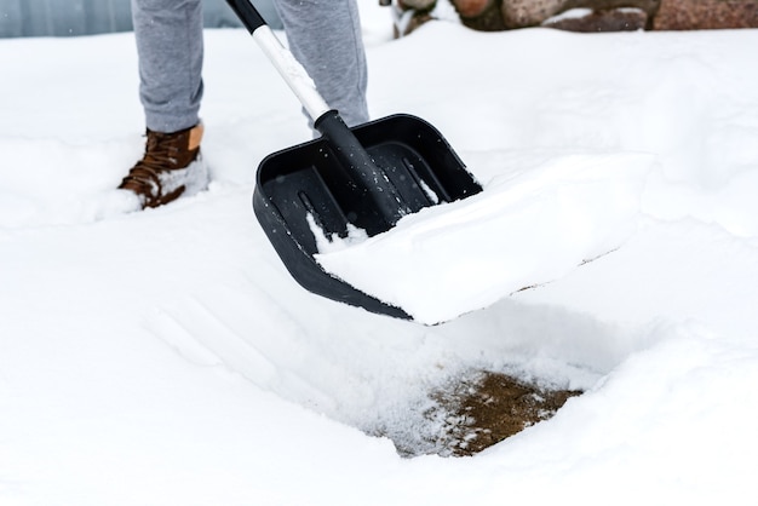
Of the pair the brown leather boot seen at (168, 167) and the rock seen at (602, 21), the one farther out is the rock.
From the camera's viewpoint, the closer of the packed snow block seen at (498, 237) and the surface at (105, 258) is the packed snow block seen at (498, 237).
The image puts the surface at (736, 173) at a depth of 2.1 metres.
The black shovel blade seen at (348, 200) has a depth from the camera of 1.8 metres.
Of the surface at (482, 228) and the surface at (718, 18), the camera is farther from the surface at (718, 18).
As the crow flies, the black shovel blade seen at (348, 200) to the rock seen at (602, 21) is 1.2 metres.
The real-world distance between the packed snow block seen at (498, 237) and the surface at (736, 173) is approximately 0.7 metres.
